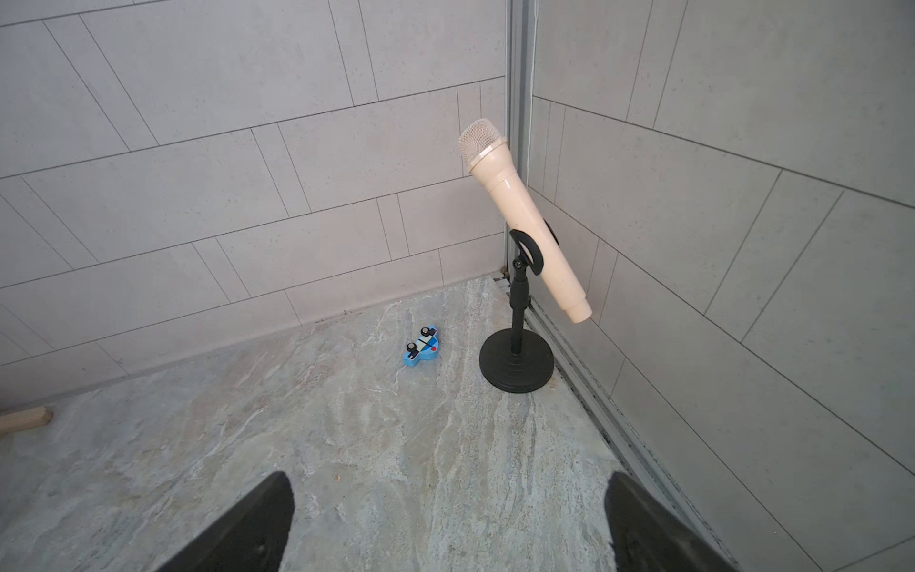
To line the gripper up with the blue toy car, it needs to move 3.4cm to the left.
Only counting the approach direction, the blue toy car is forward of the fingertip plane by 37.8cm.
